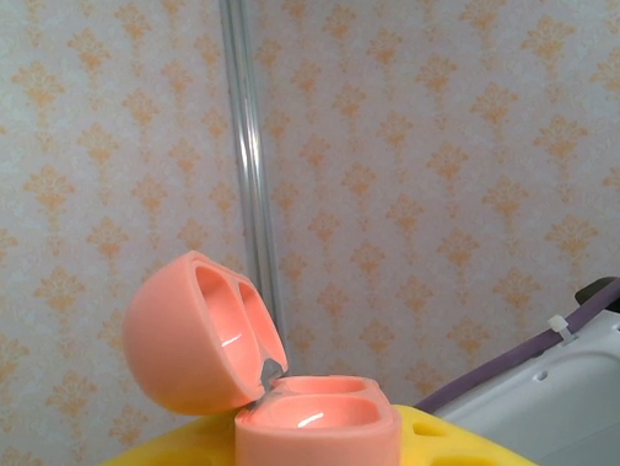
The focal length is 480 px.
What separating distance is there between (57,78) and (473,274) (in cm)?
58.8

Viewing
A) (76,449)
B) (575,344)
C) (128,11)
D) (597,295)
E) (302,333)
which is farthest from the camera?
(302,333)

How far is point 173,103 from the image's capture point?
74.2cm

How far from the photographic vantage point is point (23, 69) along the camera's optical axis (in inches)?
22.24

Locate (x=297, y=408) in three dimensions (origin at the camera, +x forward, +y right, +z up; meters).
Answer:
(0.068, -0.002, -0.025)

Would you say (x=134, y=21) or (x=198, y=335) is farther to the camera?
(x=134, y=21)

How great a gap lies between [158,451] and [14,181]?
0.57 metres

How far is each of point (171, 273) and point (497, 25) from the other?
0.68 metres

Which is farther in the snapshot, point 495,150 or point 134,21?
point 134,21

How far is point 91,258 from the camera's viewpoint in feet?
1.98

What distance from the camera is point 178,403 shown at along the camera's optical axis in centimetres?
6.5

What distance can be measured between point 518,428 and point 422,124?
558 millimetres

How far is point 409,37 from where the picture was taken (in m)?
0.70

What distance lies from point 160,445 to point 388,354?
688 millimetres

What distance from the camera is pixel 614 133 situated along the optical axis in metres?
0.56

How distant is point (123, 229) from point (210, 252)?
0.16m

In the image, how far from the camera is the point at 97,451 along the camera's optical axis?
57.4cm

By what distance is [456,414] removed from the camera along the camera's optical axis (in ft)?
0.69

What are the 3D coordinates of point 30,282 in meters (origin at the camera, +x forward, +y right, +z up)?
(0.539, -0.314, -0.055)

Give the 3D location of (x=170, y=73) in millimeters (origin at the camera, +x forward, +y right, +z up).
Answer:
(742, -212, 242)

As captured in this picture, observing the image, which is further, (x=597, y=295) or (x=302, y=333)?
(x=302, y=333)

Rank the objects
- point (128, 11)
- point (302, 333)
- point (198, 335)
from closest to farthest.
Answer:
point (198, 335)
point (128, 11)
point (302, 333)

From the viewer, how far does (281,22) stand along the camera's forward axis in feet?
2.70
